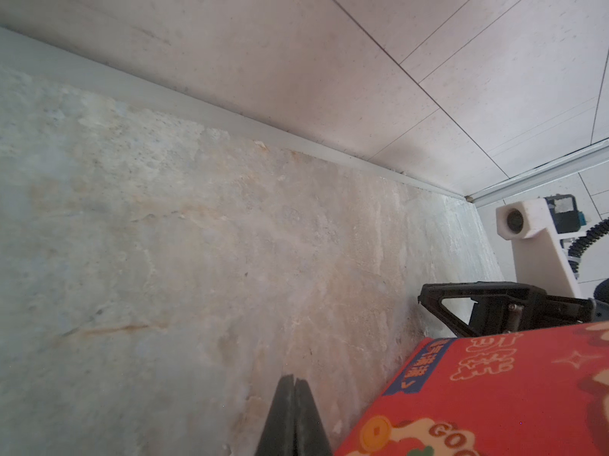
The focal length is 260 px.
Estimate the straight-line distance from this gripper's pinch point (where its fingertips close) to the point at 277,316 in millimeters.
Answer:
40

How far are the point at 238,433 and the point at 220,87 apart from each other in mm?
179

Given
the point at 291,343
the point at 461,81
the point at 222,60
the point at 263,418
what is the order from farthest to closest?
the point at 461,81 > the point at 222,60 > the point at 291,343 > the point at 263,418

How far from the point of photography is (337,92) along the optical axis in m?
0.21

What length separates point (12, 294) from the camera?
69 millimetres

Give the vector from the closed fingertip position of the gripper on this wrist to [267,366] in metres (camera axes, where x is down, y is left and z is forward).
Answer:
(0.006, 0.013, 0.024)

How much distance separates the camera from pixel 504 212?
26.2cm

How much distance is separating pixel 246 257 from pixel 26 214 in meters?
0.08

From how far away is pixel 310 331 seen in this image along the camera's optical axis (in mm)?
142

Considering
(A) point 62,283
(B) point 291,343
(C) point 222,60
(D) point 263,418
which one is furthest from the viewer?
(C) point 222,60

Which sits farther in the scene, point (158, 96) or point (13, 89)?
point (158, 96)

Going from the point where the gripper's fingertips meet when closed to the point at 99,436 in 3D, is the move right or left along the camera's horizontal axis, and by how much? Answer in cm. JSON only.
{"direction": "left", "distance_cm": 5.8}

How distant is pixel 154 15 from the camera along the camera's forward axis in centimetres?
12.6

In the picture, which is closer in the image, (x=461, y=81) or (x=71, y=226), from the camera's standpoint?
(x=71, y=226)

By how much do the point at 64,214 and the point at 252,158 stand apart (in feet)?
0.31

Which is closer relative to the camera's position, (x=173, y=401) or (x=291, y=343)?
(x=173, y=401)

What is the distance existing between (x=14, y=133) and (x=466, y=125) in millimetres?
386

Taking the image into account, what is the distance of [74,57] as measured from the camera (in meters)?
0.10

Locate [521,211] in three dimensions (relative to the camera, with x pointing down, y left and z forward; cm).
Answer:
(-1.3, -19.9, 24.7)

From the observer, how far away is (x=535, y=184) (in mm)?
575

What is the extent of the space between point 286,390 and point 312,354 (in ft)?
0.19

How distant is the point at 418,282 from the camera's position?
0.26 metres

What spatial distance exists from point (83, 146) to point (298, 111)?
0.15 meters

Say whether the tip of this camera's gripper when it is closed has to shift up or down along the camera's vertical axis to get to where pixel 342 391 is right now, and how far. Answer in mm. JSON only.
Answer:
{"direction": "down", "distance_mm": 33}

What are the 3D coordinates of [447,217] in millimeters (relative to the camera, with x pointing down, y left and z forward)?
(-13, -209, 389)

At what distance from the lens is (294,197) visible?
170 millimetres

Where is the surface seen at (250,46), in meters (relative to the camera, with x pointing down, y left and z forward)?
(-0.101, 0.033, 0.156)
